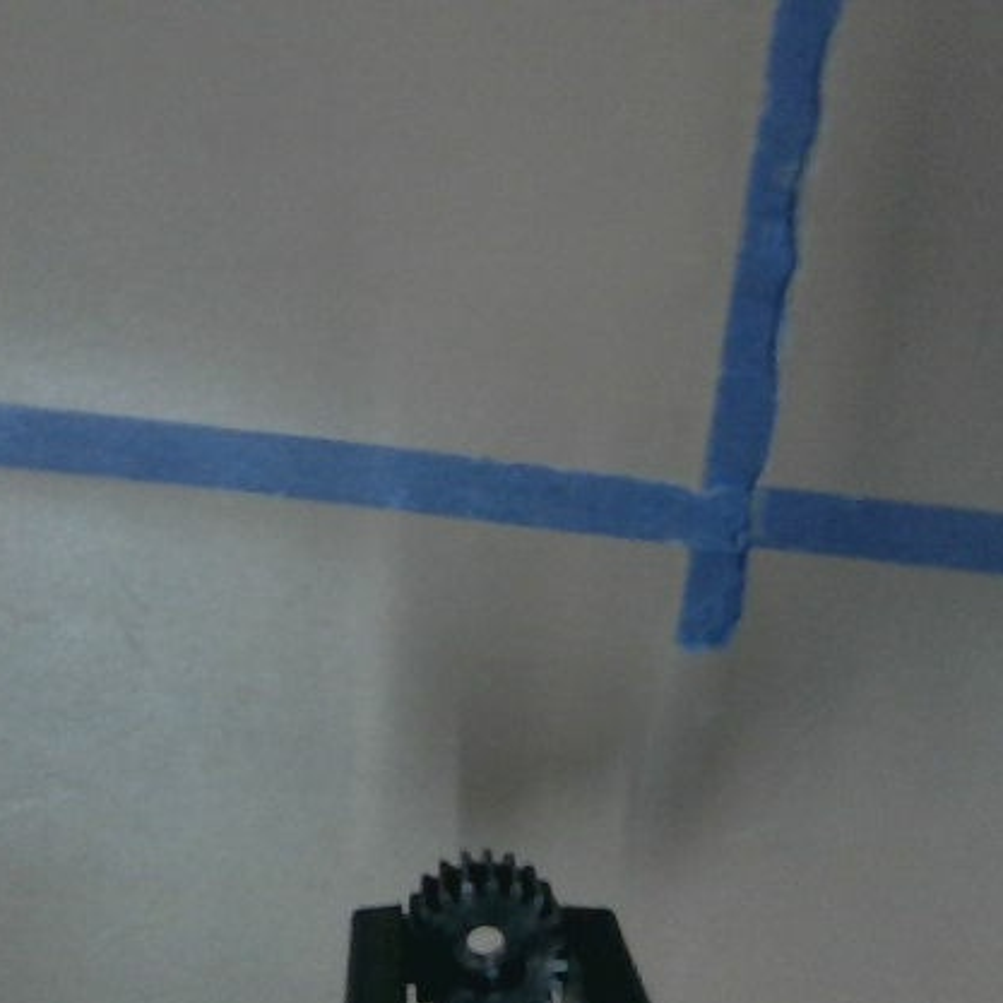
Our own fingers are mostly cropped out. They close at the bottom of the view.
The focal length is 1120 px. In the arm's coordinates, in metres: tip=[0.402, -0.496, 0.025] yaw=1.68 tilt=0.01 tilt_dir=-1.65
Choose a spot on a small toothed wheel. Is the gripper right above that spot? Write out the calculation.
Small toothed wheel: at (487, 944)
Where the gripper would land: (481, 980)
Error right in the picture ≈ 0.000 m
Error up in the picture ≈ 0.011 m
Picture right, in the arm's axes = (cos(yaw), sin(yaw)) = (cos(1.68), sin(1.68)) = (-0.109, 0.994)
Picture up, in the arm's axes = (-sin(yaw), cos(yaw)) = (-0.994, -0.109)
Move = error right × picture right + error up × picture up = 0.000 × (-0.109, 0.994) + 0.011 × (-0.994, -0.109) = (-0.011, -0.001) m
Target = tip + move = (0.402, -0.496) + (-0.011, -0.001) = (0.391, -0.497) m
Length of the move = √((-0.011)² + (-0.001)²) = 0.011 m
Lined up (within 0.02 m)? 0.011 < 0.02, so yes
